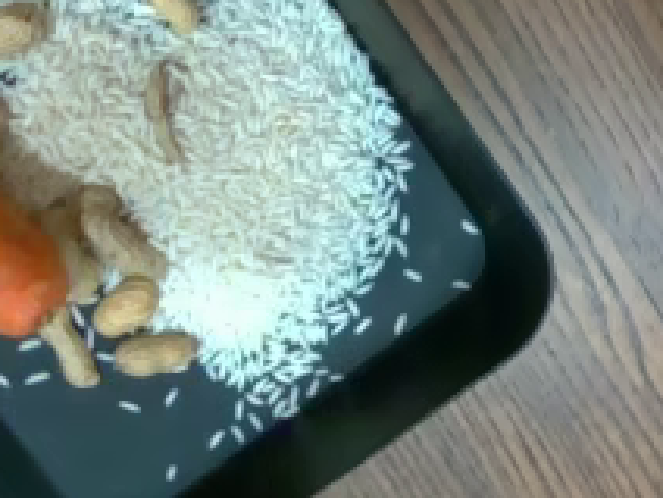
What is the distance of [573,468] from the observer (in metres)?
0.318

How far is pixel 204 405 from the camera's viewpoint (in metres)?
0.307

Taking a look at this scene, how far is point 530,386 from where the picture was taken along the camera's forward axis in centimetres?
31.3

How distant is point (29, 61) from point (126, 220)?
0.052 metres

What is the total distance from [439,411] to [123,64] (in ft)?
0.458

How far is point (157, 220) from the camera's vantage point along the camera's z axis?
0.961 ft

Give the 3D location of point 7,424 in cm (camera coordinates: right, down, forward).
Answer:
(-9.6, 5.2, 30.9)

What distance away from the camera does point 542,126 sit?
0.299m

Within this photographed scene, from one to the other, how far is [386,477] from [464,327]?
5.5 centimetres

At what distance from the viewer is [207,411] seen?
308mm

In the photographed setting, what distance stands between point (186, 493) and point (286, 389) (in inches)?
1.75

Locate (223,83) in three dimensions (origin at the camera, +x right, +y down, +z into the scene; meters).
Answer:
(-0.030, -0.047, 0.288)

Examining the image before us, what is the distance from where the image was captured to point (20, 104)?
0.287 m

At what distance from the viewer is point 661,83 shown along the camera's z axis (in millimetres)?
298

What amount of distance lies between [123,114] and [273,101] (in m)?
0.042

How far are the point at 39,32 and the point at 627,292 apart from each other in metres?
0.189

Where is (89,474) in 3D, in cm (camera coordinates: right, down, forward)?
(-7.3, 6.8, 31.2)

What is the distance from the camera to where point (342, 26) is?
287mm
